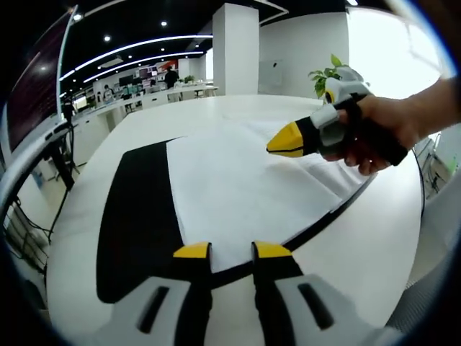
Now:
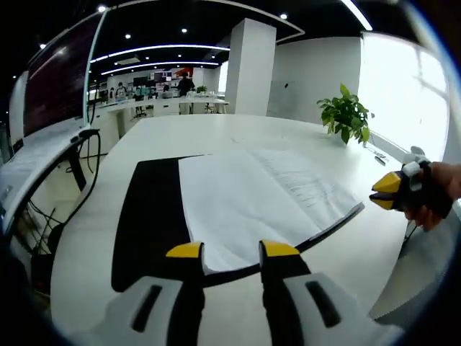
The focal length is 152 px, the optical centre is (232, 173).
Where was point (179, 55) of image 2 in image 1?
[162, 49]
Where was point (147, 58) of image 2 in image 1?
[130, 56]
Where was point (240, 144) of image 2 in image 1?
[233, 120]
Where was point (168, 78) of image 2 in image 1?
[153, 73]
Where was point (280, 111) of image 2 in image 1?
[271, 89]
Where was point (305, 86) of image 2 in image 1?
[294, 63]
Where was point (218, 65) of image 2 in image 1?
[203, 53]
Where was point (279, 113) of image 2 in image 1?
[270, 91]
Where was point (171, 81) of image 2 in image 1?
[157, 75]
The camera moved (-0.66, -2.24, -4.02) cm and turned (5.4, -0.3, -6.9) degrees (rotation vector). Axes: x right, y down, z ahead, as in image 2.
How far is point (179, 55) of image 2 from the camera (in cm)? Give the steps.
Same point in image 1: (162, 49)
Lens distortion: too large to triangulate
Depth by eye ≈ 466.3 cm
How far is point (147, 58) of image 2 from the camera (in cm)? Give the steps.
Same point in image 1: (130, 56)
Lens distortion: too large to triangulate
Depth by eye ≈ 407.2 cm
